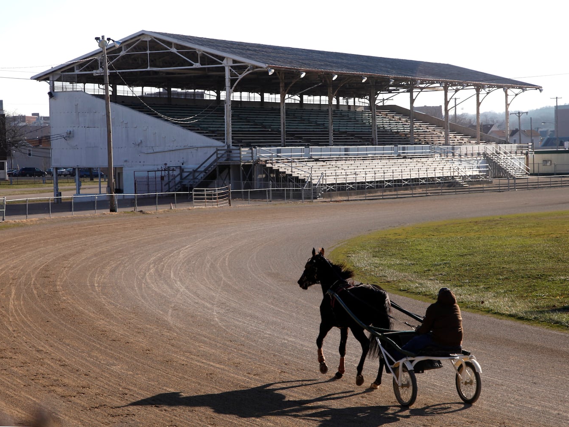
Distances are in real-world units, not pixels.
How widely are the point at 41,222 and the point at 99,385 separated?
2494 cm

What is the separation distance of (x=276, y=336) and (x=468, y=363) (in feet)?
14.1

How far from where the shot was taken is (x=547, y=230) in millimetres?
25623

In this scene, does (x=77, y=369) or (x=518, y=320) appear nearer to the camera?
(x=77, y=369)

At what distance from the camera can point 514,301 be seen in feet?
45.5

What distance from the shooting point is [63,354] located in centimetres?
996

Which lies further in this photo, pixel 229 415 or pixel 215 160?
pixel 215 160

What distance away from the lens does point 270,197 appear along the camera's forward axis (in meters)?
43.8

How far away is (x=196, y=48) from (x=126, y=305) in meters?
37.3

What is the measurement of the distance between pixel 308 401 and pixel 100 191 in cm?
5535

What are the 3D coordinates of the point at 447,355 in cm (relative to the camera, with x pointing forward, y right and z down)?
(757, 202, 175)

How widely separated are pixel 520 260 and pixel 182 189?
114ft

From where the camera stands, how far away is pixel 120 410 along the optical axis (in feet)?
24.8

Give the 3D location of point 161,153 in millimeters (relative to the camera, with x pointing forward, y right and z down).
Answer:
(51079, -10166, -4963)

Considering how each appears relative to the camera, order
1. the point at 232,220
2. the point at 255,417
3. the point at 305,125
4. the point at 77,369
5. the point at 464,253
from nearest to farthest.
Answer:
the point at 255,417, the point at 77,369, the point at 464,253, the point at 232,220, the point at 305,125

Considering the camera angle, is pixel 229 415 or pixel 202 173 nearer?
pixel 229 415

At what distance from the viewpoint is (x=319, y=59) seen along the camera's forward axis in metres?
59.0

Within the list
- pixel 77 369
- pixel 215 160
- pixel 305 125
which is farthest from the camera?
pixel 305 125

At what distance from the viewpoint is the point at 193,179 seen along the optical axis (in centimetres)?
4861

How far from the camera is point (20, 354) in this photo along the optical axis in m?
9.92

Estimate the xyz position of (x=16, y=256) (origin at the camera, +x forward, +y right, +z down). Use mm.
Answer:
(20828, -8994, 1440)

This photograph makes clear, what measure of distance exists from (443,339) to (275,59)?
46111 mm

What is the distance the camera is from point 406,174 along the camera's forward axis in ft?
183
